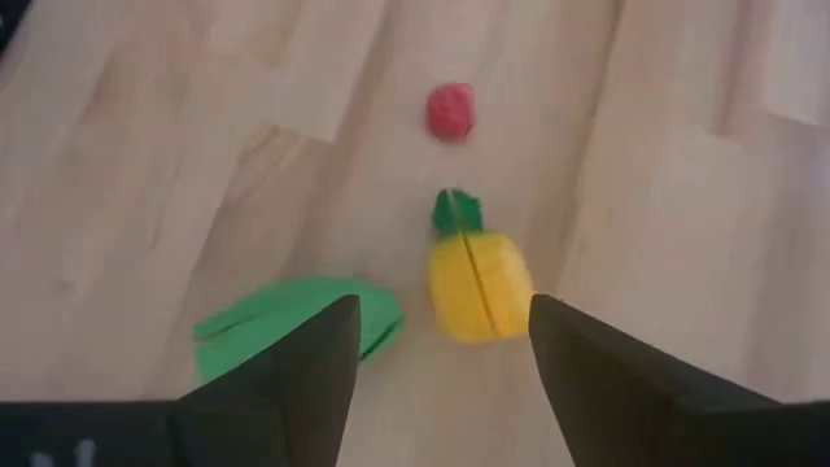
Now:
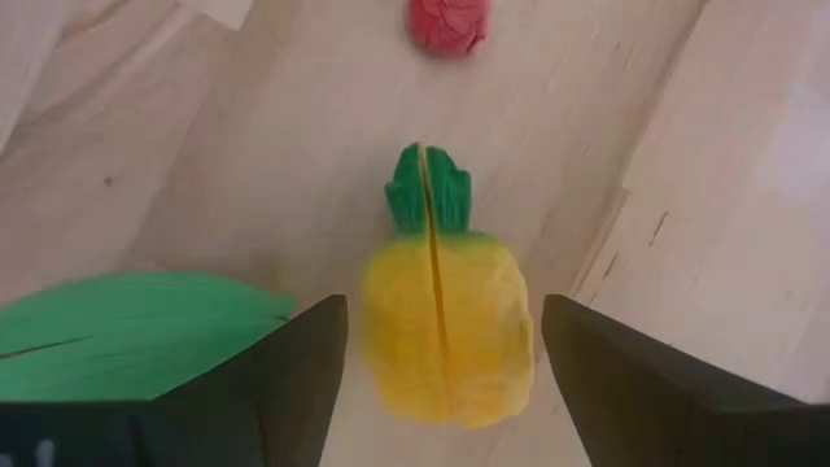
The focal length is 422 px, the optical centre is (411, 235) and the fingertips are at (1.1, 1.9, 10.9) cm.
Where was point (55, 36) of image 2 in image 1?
[235, 164]
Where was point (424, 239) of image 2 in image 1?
[459, 237]
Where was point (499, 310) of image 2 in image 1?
[511, 269]
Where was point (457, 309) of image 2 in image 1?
[486, 269]
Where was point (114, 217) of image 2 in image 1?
[275, 250]
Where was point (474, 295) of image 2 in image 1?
[495, 262]
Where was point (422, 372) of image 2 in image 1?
[470, 312]
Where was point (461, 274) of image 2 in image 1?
[484, 250]
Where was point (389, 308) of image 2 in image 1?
[444, 278]
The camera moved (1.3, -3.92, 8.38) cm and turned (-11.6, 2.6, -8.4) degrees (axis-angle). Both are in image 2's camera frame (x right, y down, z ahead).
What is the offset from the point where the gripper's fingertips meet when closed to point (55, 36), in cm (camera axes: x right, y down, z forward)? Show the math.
Same point in image 1: (235, 164)
Lens distortion: small
With the camera's turn undone = (235, 164) rotated by (11.6, -2.6, 8.4) degrees = (220, 40)
Disparity in x = 220 - 55 = 165 px
Pixels from centre = 220 - 411 = -191 px
Depth = (focal length * move right - pixels from centre * move ahead) / disparity = (422 * 1.3 - (-191) * 8.38) / 165 = (548.6 - (-1600.58)) / 165 = 2149.18 / 165 = 13.0 cm
Right of the camera ≈ -11.1 cm
Down from the camera ≈ -6.2 cm
From the fingertips = (right, down, depth) - fingertips = (-11.1, -6.2, 13.0) - (1.1, 1.9, 10.9) = (-12.2, -8.1, 2.1) cm
Between the fingers? no
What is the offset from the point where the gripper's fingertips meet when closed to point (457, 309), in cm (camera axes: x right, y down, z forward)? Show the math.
Same point in image 1: (486, 269)
Lens distortion: small
With the camera's turn undone = (486, 269) rotated by (11.6, -2.6, 8.4) degrees = (467, 193)
Disparity in y = 193 - 309 = -116 px
Pixels from centre = 193 - 235 = -42 px
Depth = (focal length * move down - pixels from centre * move ahead) / disparity = (422 * (-3.92) - (-42) * 8.38) / (-116) = (-1654.24 - (-351.96)) / (-116) = -1302.28 / (-116) = 11.2 cm
Right of the camera = (x - centre x) * depth / focal length = (457 - 411) * 11.2 / 422 = 1.2 cm
Down from the camera = (y - centre y) * depth / focal length = (309 - 235) * 11.2 / 422 = 2.0 cm
From the fingertips = (right, down, depth) - fingertips = (1.2, 2.0, 11.2) - (1.1, 1.9, 10.9) = (0.1, 0.1, 0.3) cm
Between the fingers? yes
